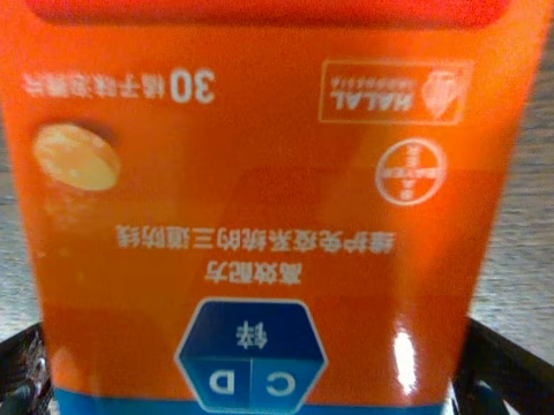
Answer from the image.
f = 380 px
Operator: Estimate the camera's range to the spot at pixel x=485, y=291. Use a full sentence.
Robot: The range from the camera to the spot at pixel x=485, y=291 is 104 millimeters.
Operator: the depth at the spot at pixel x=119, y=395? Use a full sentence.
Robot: From the lens, the spot at pixel x=119, y=395 is about 58 millimeters away.
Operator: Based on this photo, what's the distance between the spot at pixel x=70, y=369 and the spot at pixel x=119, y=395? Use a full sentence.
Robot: Taking depth into account, the spot at pixel x=70, y=369 and the spot at pixel x=119, y=395 are 9 millimeters apart.
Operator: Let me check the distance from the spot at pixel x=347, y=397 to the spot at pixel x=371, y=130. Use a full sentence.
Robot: distance from the spot at pixel x=347, y=397 to the spot at pixel x=371, y=130 is roughly 42 millimeters
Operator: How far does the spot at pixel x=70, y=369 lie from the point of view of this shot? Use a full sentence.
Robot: Looking through the camera, the spot at pixel x=70, y=369 is about 57 millimeters away.
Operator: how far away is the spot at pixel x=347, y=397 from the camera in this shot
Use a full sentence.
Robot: From the lens, the spot at pixel x=347, y=397 is about 61 millimeters away.
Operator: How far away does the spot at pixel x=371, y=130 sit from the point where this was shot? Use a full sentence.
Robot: The estimated depth of the spot at pixel x=371, y=130 from the camera is 48 millimeters.
